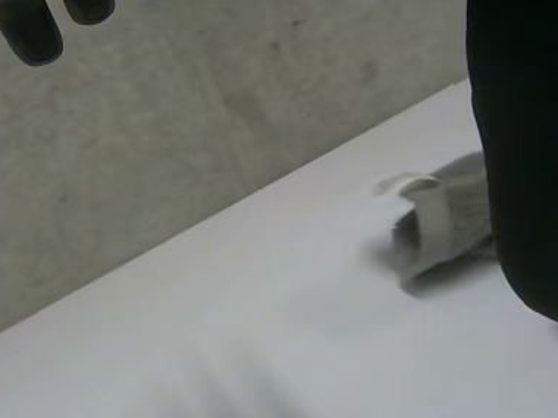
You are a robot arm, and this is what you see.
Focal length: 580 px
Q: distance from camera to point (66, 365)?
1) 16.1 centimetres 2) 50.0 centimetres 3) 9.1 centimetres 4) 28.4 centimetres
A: 2)
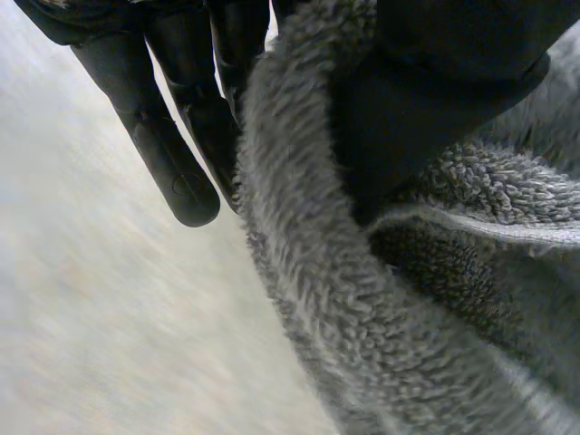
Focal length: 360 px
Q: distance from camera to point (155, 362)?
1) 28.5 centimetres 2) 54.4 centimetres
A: 2)
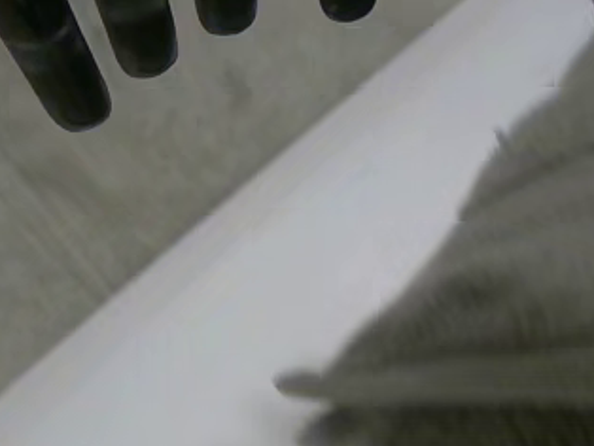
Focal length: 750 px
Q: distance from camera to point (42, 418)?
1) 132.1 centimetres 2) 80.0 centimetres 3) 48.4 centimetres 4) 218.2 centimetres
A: 3)
